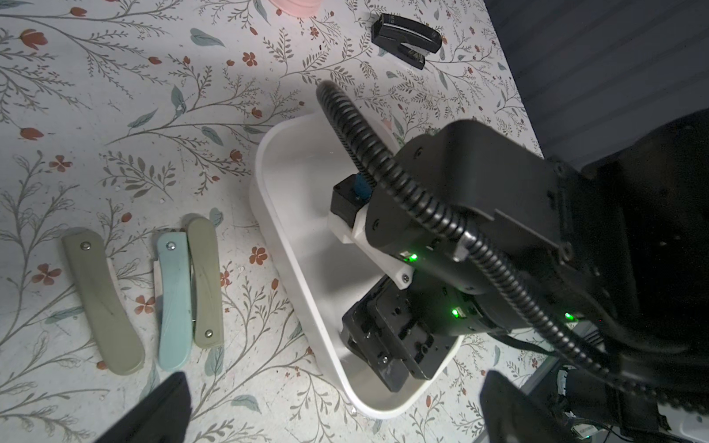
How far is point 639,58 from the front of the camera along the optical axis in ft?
1.915

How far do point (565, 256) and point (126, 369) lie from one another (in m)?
0.264

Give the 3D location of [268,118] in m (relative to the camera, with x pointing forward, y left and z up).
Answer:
(0.313, 0.093, 0.104)

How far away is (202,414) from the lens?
221 mm

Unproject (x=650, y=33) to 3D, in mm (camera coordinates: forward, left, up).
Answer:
(566, -527, 316)

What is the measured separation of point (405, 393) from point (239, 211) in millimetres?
206

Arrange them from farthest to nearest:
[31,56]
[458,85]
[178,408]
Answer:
[458,85]
[31,56]
[178,408]

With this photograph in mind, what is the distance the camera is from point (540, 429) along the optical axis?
2.91 inches

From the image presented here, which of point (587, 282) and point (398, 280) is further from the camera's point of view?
point (398, 280)

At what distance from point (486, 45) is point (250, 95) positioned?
0.565m

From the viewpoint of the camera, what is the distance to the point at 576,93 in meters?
0.669

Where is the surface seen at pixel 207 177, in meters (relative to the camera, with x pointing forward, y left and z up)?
(0.263, 0.136, 0.038)

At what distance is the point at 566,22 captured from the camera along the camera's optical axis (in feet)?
2.161

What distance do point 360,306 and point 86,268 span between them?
7.66 inches

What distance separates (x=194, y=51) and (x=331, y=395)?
1.117ft

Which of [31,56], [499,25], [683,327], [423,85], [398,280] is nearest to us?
[683,327]

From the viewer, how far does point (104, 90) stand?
0.757 feet

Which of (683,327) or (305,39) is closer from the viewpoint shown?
(683,327)

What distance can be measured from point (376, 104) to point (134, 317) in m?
0.356

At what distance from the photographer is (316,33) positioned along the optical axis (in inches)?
15.02

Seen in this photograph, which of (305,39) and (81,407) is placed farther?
(305,39)

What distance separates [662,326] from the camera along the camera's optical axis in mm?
127

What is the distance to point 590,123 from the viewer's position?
2.171 ft
